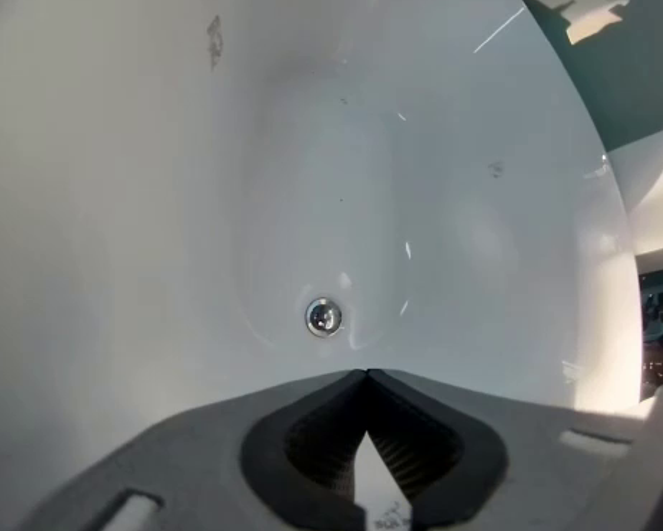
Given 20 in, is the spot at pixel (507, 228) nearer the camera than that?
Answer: yes
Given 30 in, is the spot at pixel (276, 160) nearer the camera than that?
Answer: yes
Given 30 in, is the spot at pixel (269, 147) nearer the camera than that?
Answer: yes
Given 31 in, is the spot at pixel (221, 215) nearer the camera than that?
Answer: yes
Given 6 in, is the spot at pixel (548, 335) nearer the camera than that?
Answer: no
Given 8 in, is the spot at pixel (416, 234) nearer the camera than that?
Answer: no
